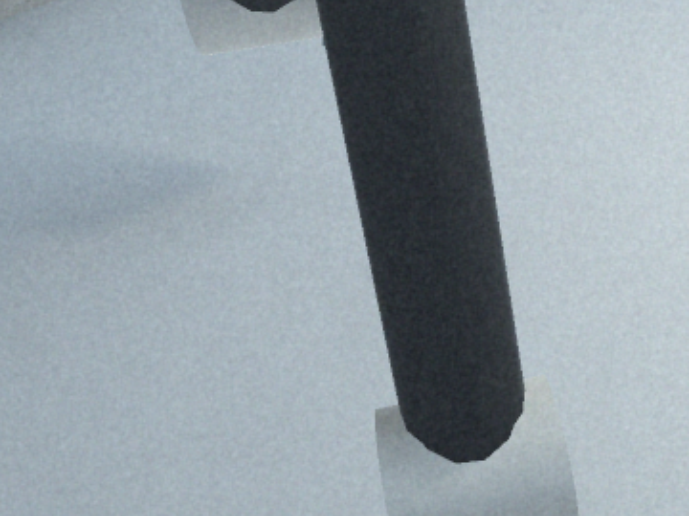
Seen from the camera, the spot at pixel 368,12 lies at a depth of 32.1 cm.
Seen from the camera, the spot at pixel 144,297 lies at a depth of 88.2 cm.
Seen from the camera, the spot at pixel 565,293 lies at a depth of 76.8 cm.
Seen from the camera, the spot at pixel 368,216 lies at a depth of 36.1 cm.
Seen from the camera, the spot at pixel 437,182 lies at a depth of 34.1 cm.
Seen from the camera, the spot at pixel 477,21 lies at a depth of 122.0 cm.
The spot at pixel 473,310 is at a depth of 36.1 cm.
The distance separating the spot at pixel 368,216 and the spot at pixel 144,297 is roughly 55.6 cm.
